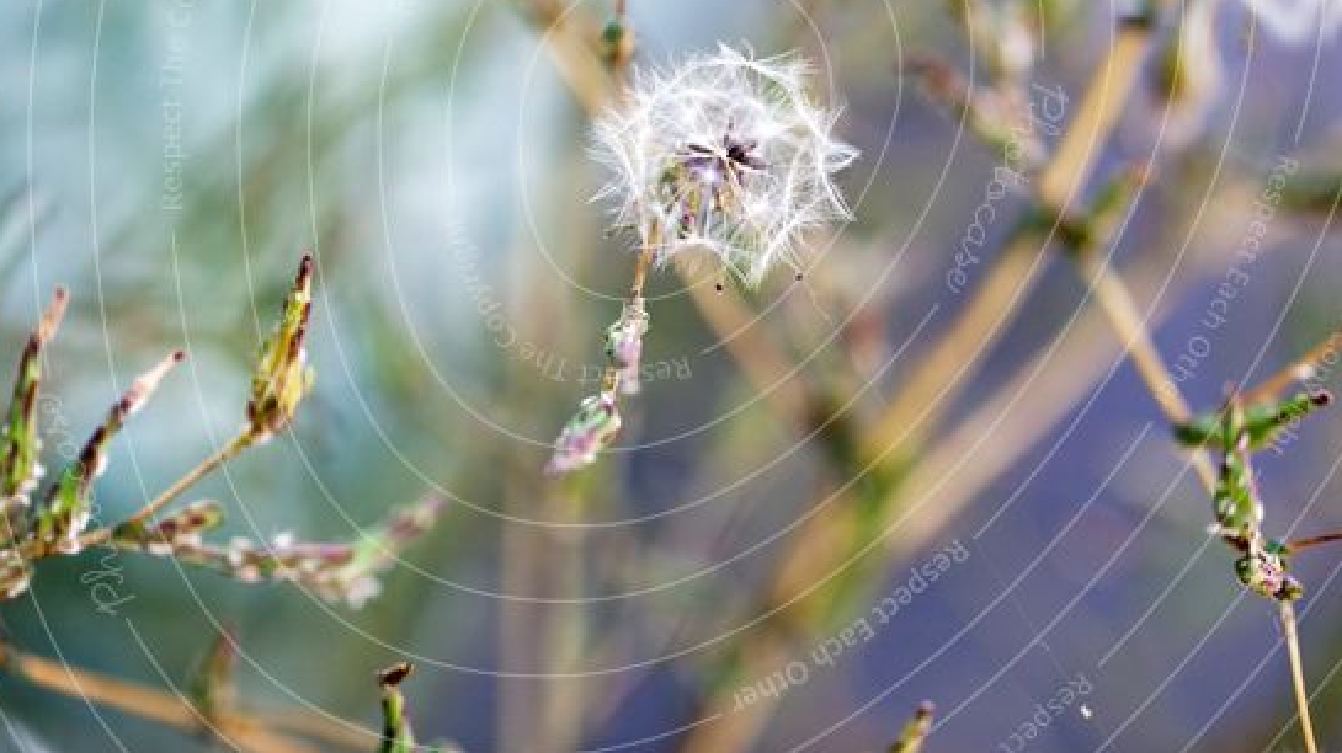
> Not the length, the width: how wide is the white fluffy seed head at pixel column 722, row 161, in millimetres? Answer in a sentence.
Edge to edge, the white fluffy seed head at pixel column 722, row 161 spans 19 mm.
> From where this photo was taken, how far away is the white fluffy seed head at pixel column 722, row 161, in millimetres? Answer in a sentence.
The estimated depth of the white fluffy seed head at pixel column 722, row 161 from the camera is 166 mm.
